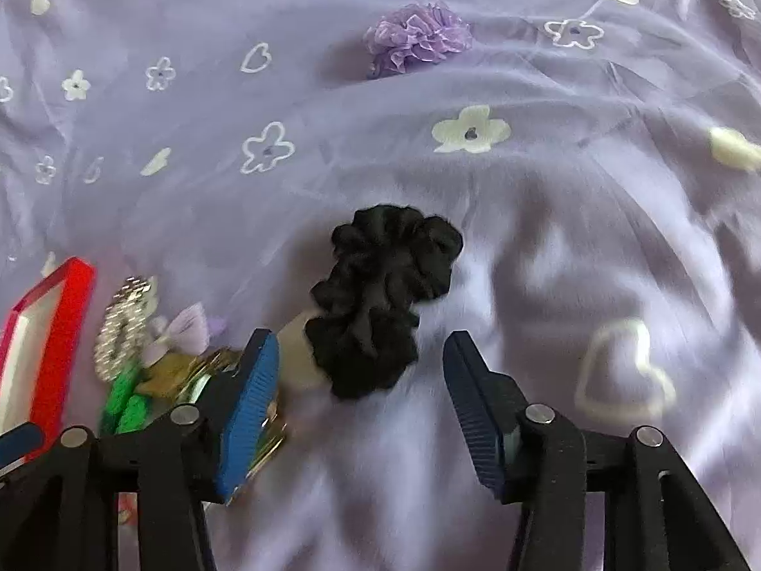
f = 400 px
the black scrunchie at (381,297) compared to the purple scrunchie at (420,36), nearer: black scrunchie
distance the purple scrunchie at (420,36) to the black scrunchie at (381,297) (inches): 7
